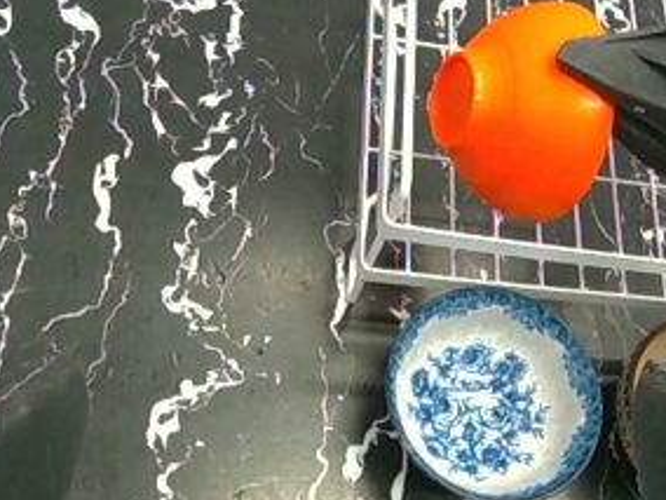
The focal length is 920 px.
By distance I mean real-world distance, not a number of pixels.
Between point column 507, row 271 and point column 97, row 275, how far is it?
Answer:
24.9 cm
How far back from the lens is point column 594, row 491?
Answer:
52.6 cm
Quick check: how far is point column 198, row 390 from point column 594, row 491?
Answer:
23.4 cm
Need the farther of point column 97, row 275 and point column 575, row 167 from the camera.
Answer:
Point column 97, row 275
What distance is point column 155, row 329 from the camera at?
Answer:
52.1 cm
what is distance of point column 507, row 271 to the camera
Answer:
57.7 cm
